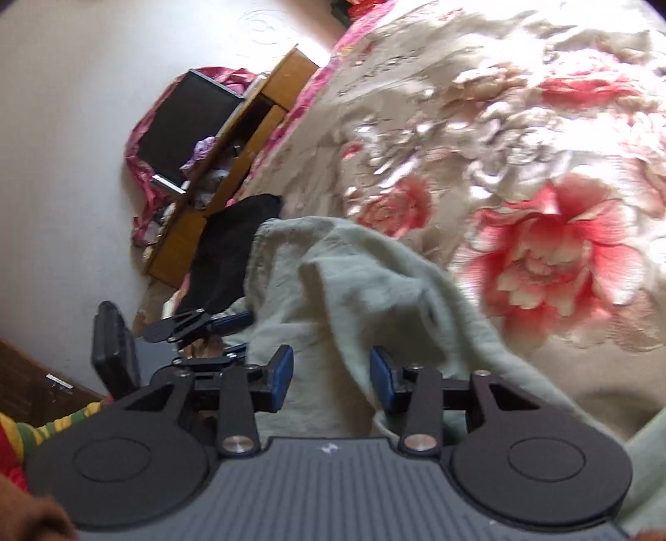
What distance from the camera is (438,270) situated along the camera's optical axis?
0.532 feet

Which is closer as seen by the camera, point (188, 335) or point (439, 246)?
point (439, 246)

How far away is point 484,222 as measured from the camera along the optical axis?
0.169 m

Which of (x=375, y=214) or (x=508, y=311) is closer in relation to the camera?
(x=508, y=311)

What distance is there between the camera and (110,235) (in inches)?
56.05

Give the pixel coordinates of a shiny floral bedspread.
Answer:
[520, 125]

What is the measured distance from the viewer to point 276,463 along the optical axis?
0.165 feet

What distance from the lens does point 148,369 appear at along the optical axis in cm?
28.6

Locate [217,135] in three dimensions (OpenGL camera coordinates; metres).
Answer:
(-0.587, 0.765, -1.450)

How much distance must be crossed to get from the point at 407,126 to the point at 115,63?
78.15 inches

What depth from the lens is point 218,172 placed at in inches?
51.59

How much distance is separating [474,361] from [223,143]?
148.8cm

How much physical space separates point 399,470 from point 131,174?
6.173 feet

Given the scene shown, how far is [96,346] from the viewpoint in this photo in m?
0.235

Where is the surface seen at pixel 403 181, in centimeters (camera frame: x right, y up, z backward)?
(6.5, 8.3, -25.1)

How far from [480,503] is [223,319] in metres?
0.361

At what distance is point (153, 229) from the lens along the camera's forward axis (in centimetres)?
137.1

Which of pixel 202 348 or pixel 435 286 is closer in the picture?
pixel 435 286
